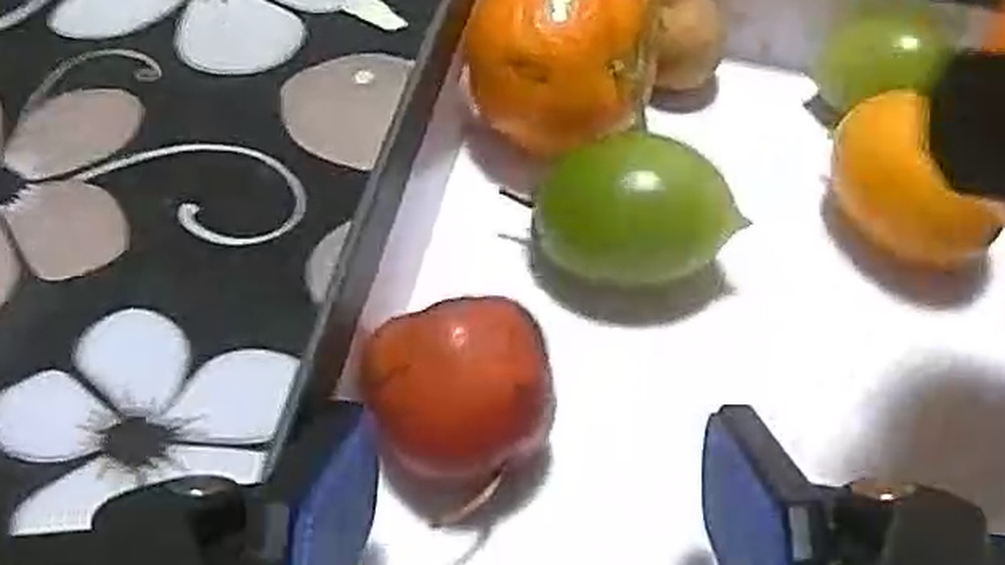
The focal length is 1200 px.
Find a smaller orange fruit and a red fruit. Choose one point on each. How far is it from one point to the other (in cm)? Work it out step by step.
Smaller orange fruit: pixel (887, 185), depth ≈ 22.2 cm
Red fruit: pixel (459, 381), depth ≈ 17.8 cm
Gap in the image plane ≈ 8.3 cm
Depth gap = 22.2 - 17.8 = 4.4 cm
Distance = √(gap in the image plane² + depth gap²) = √(8.3² + 4.4²) = 9.4 cm
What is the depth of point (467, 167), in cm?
24.6
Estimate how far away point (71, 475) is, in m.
0.189
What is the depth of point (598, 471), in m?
0.198
